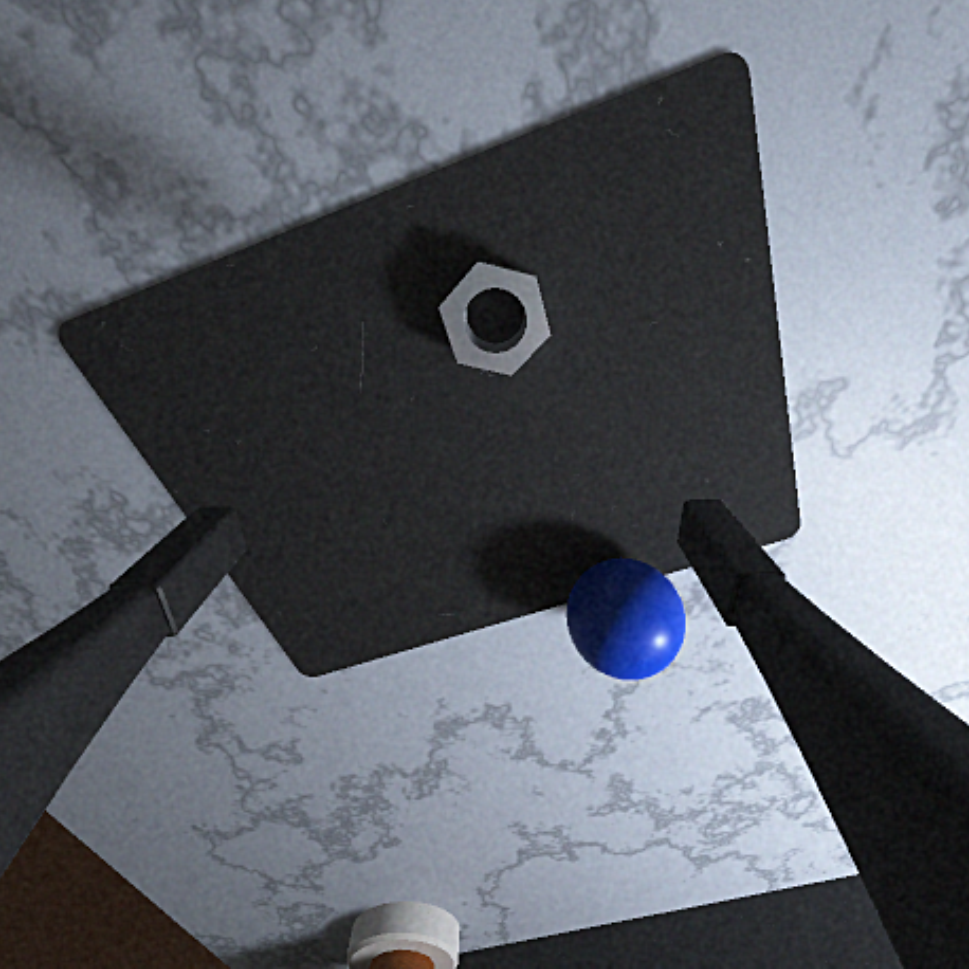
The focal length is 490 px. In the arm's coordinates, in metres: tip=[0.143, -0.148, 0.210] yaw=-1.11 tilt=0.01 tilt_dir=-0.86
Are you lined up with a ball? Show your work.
Ball: at (625, 618)
Spot straight below the gripper: (476, 393)
Offset right in the image ≈ 0.062 m
Offset up in the image ≈ -0.089 m
Image right, in the arm's axes = (cos(yaw), sin(yaw)) = (cos(-1.11), sin(-1.11)) = (0.445, -0.896)
Image up, in the arm's axes = (-sin(yaw), cos(yaw)) = (0.896, 0.445)
Move = offset right · image right + offset up · image up = 0.062 · (0.445, -0.896) + (-0.089) · (0.896, 0.445) = (-0.052, -0.095) m
Target = tip + move = (0.143, -0.148) + (-0.052, -0.095) = (0.091, -0.243) m
Distance to move = √((-0.052)² + (-0.095)²) = 0.108 m
Lined up (within 0.02 m)? 0.108 ≥ 0.02, so no
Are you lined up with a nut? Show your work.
Nut: at (496, 352)
Spot straight below the gripper: (476, 393)
Offset right in the image ≈ 0.009 m
Offset up in the image ≈ 0.022 m
Image right, in the arm's axes = (cos(yaw), sin(yaw)) = (cos(-1.11), sin(-1.11)) = (0.445, -0.896)
Image up, in the arm's axes = (-sin(yaw), cos(yaw)) = (0.896, 0.445)
Move = offset right · image right + offset up · image up = 0.009 · (0.445, -0.896) + 0.022 · (0.896, 0.445) = (0.024, 0.002) m
Target = tip + move = (0.143, -0.148) + (0.024, 0.002) = (0.167, -0.146) m
Distance to move = √(0.024² + 0.002²) = 0.024 m
Lined up (within 0.02 m)? 0.024 ≥ 0.02, so no
